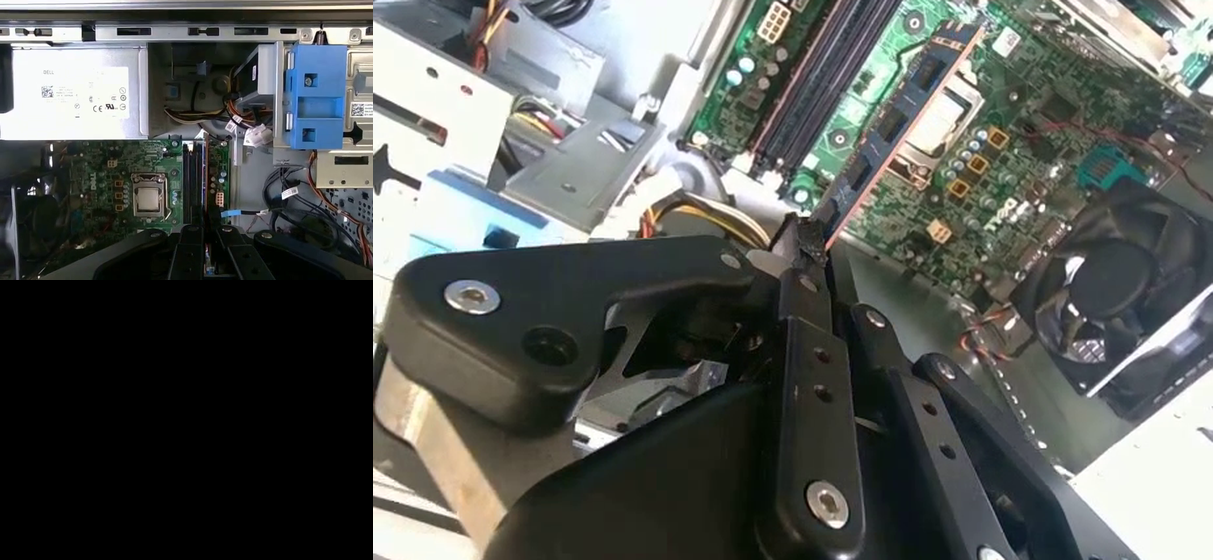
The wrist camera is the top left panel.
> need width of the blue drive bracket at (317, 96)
1.7 in
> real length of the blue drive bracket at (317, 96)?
3.2 in
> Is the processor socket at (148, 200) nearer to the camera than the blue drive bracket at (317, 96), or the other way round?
The blue drive bracket
